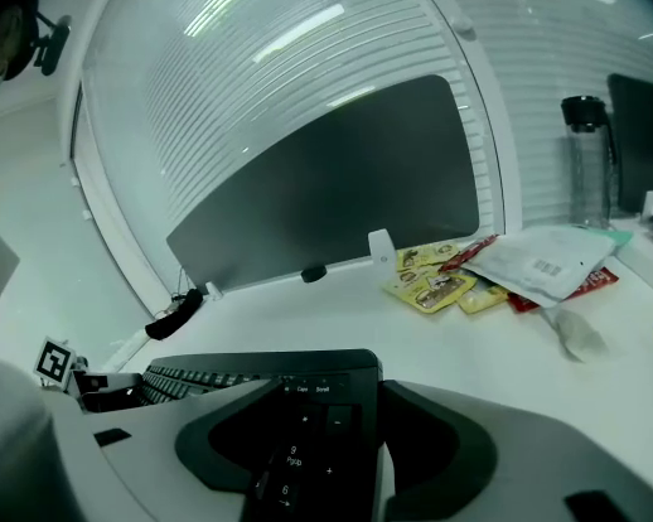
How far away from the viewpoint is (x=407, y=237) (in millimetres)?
296

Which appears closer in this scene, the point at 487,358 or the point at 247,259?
the point at 487,358

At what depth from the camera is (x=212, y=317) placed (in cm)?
44.0

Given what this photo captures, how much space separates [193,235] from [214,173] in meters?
0.177

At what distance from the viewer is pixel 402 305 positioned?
0.209 meters

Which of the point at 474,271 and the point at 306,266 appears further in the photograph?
the point at 306,266

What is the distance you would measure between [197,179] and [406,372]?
599 mm

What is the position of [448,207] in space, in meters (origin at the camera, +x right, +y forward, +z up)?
(0.178, 0.251, 0.084)

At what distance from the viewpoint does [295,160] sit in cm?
29.7

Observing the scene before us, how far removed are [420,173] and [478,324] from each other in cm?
21.0

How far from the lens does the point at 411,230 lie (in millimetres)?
288

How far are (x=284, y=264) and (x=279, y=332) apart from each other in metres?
0.178

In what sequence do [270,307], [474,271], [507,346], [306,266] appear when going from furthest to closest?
[306,266] > [270,307] > [474,271] > [507,346]

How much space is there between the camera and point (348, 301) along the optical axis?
0.865 feet

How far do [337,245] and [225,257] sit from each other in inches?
12.25

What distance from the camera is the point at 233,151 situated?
14.85 inches

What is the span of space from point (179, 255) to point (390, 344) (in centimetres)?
67.4

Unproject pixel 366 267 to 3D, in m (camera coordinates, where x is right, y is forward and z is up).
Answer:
(0.070, 0.333, -0.012)

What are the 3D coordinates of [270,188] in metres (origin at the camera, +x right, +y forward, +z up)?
(-0.101, 0.336, 0.132)

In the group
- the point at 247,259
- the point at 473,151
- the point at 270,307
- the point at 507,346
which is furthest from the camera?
the point at 247,259

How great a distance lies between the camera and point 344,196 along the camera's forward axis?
300 mm

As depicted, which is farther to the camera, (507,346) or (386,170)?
(386,170)

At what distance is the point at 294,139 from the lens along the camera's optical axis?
0.280 meters
